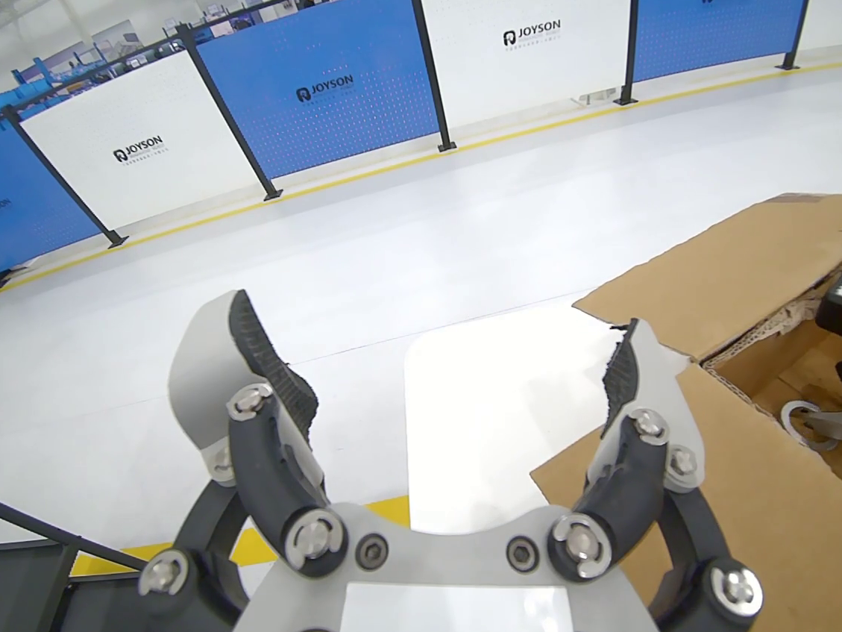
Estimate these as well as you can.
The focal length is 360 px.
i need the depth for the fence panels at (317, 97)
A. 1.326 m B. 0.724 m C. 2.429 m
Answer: C
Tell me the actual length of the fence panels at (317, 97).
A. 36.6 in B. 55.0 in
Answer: B
